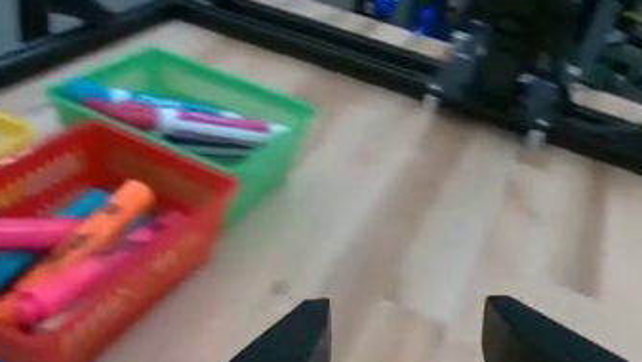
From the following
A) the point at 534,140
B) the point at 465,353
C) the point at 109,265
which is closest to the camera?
the point at 109,265

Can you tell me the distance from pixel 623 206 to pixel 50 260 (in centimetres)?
44.3

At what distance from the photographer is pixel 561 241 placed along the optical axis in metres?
0.459

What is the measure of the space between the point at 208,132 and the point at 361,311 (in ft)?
0.513

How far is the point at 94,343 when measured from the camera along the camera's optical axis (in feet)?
0.983

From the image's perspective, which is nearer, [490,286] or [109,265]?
[109,265]

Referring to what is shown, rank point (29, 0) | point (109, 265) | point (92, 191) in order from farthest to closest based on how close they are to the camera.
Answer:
point (29, 0), point (92, 191), point (109, 265)

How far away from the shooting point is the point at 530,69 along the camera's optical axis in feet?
1.915

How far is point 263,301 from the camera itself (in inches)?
14.25

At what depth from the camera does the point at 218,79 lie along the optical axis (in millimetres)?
480

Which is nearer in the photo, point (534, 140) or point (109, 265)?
point (109, 265)

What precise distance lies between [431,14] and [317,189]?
1.961m

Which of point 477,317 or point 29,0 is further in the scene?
point 29,0

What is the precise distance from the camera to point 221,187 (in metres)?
0.365

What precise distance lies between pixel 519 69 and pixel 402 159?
0.156 metres

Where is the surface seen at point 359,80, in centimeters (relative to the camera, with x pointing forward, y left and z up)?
(64.8, -4.1, 10.3)

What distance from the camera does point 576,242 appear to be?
1.508 ft

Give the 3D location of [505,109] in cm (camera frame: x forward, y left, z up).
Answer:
(59.3, -17.9, 6.9)

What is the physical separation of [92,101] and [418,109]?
31.5cm

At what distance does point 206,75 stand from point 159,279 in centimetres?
20.1

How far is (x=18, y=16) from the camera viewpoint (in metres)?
0.630

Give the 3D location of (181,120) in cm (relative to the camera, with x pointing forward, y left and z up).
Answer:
(41.1, 9.0, 3.9)

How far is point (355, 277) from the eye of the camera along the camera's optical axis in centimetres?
39.1
